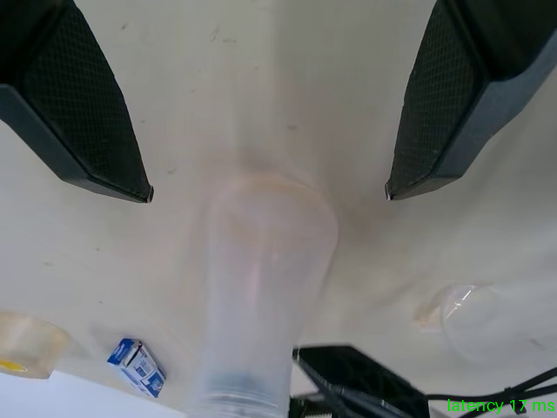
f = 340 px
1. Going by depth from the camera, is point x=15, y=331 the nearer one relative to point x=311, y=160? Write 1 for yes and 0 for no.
0
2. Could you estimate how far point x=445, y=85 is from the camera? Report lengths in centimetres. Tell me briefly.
From the lens, point x=445, y=85 is about 6.4 cm away.
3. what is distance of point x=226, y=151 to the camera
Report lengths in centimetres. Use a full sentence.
The estimated depth of point x=226, y=151 from the camera is 21.0 cm.
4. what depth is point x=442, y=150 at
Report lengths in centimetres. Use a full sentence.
In this image, the depth of point x=442, y=150 is roughly 6.7 cm.
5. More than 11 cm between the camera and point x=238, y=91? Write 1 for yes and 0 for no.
1
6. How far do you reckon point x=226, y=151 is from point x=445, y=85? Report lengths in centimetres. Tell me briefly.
The estimated distance from point x=445, y=85 to point x=226, y=151 is 16.0 cm.
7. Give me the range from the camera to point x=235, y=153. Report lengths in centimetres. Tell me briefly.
Along the camera's viewing axis, point x=235, y=153 is 21.0 cm out.
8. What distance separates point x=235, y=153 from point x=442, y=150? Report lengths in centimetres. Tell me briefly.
Between point x=235, y=153 and point x=442, y=150, the distance is 15.7 cm.
